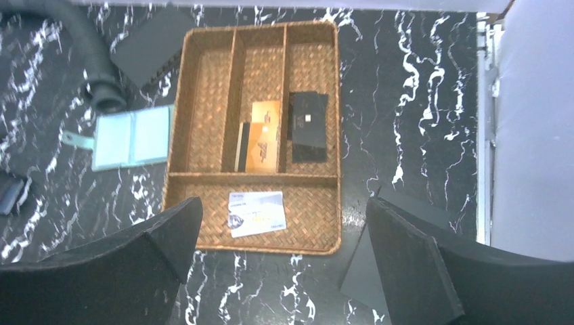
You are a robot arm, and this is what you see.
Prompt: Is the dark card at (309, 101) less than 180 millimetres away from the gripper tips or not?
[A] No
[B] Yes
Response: [A]

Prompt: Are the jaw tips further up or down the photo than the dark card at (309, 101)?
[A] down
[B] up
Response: [A]

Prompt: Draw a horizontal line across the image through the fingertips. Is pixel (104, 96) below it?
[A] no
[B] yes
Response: [A]

